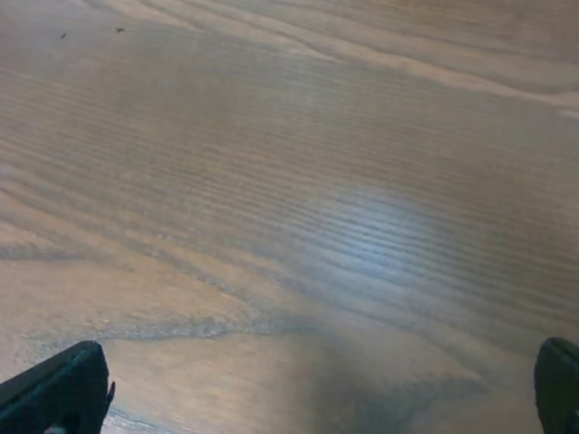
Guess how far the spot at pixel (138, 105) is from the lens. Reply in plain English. It's about 27.3 cm away.
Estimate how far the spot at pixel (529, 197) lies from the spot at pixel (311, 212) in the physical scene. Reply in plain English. My estimate is 12.0 cm.
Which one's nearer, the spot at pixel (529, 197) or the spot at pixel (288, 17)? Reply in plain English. The spot at pixel (529, 197) sits closer.
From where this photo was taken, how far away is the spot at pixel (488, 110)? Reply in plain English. 26.8 cm, roughly.
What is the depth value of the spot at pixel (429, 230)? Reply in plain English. It's about 22.3 cm away.
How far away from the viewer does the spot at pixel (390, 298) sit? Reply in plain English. Its depth is about 20.4 cm.
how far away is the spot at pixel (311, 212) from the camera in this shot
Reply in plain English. I'd estimate 23.0 cm.
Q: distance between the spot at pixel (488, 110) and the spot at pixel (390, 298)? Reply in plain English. About 14.5 cm.
